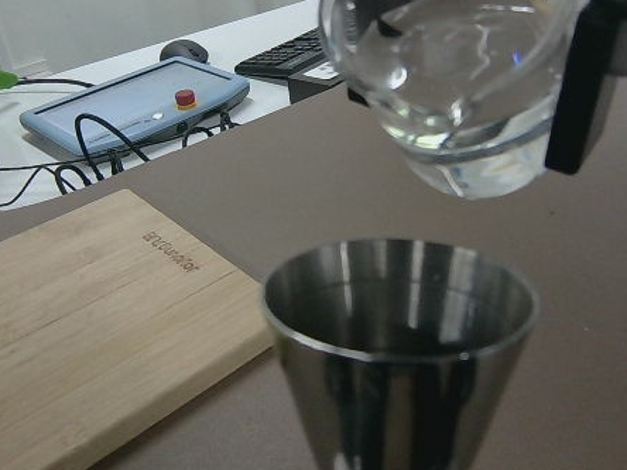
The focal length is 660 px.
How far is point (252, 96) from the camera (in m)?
1.059
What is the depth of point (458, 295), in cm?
12.8
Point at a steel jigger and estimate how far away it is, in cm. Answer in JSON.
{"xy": [398, 343], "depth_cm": 13.3}
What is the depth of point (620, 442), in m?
0.332
